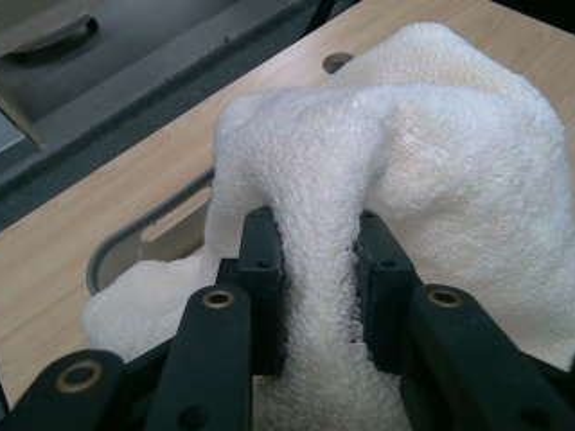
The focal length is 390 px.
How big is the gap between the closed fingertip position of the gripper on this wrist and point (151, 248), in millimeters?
294

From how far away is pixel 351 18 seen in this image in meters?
0.605

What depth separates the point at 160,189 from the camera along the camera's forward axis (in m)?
0.474

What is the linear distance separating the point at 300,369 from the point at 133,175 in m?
0.465

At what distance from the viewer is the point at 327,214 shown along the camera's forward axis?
81 millimetres

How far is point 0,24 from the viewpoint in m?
1.105

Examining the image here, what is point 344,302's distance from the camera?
0.078 meters

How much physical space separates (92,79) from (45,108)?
0.212 metres

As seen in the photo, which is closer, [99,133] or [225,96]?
[225,96]

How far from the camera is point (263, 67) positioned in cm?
56.8

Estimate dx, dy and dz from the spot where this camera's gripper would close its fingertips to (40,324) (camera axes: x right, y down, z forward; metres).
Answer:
(-0.268, 0.109, 0.285)

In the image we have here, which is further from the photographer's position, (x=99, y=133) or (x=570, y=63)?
(x=99, y=133)

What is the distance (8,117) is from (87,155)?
0.875 ft

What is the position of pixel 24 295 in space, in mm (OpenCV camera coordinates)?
(-294, 89, 417)

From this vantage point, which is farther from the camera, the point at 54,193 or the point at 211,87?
the point at 211,87

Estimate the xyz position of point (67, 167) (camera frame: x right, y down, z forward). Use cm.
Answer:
(-78.3, -17.0, 133.9)

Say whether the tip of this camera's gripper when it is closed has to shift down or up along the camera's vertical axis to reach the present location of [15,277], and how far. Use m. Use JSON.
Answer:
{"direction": "down", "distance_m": 0.065}

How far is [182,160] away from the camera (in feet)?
1.622

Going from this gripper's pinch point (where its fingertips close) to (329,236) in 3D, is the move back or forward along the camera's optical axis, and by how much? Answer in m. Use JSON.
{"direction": "back", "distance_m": 0.032}

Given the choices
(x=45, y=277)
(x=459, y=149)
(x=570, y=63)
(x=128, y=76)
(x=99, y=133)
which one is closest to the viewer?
(x=459, y=149)

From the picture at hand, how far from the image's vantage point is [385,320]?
0.247 feet

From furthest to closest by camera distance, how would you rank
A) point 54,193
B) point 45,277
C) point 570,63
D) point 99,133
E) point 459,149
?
point 99,133, point 54,193, point 570,63, point 45,277, point 459,149

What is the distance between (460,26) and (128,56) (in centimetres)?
140.5

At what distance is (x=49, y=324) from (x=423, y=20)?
0.637 m

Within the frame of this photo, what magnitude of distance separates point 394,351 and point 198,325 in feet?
0.129

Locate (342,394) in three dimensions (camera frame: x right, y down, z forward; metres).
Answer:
(0.011, 0.035, 0.076)

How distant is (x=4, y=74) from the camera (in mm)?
1611
